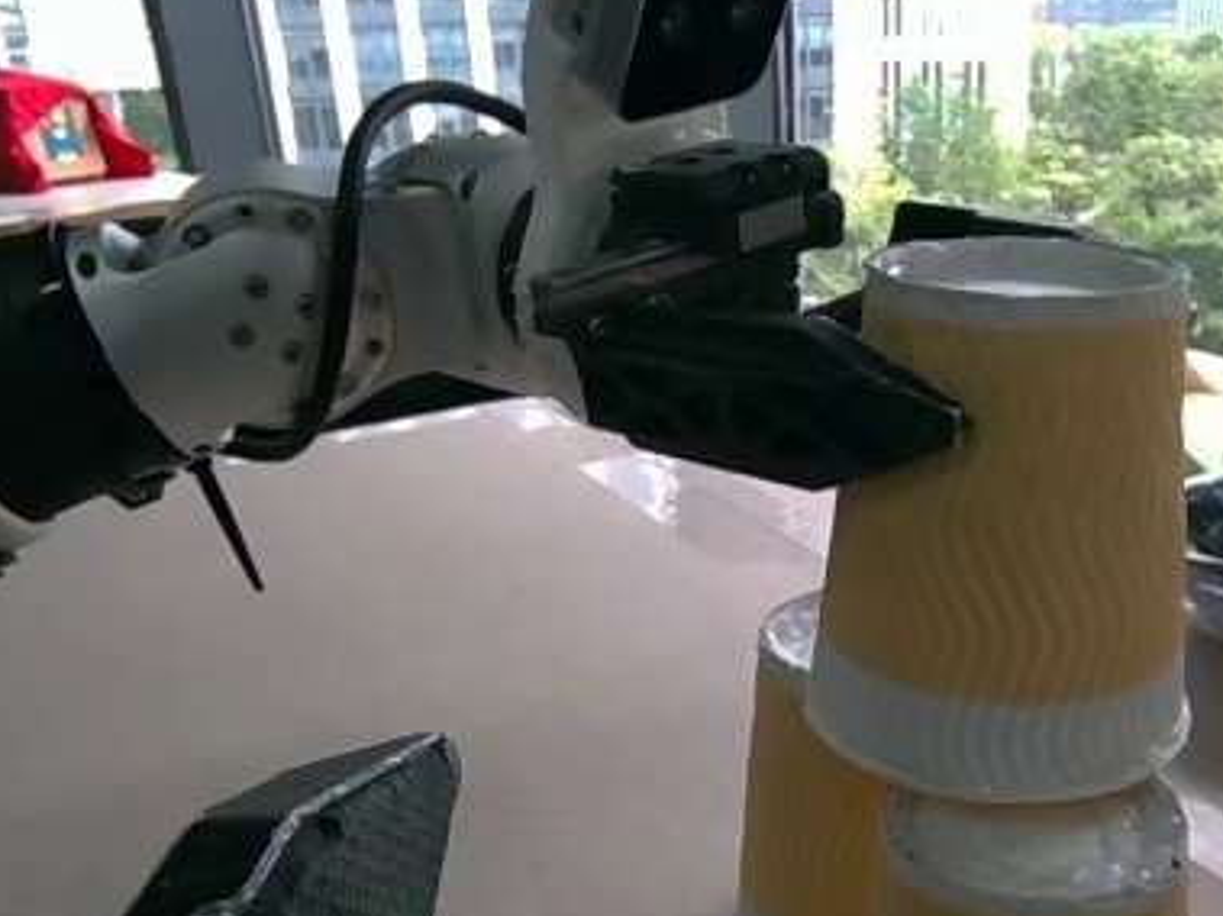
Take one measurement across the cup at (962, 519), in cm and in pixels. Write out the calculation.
Actual size ≈ 5.6 cm
Endpoints: (837, 519), (1182, 519)
Apparent size = 1182 - 837 = 345 px
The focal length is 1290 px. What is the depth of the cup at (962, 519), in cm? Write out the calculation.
Depth = focal length × actual size / apparent size = 1290 × 5.6 / 345 = 20.9 cm
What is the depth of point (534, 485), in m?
0.61
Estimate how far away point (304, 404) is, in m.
0.31
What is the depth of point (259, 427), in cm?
31.9
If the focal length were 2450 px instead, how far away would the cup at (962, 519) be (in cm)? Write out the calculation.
Depth = focal length × actual size / apparent size = 2450 × 5.6 / 345 = 39.8 cm
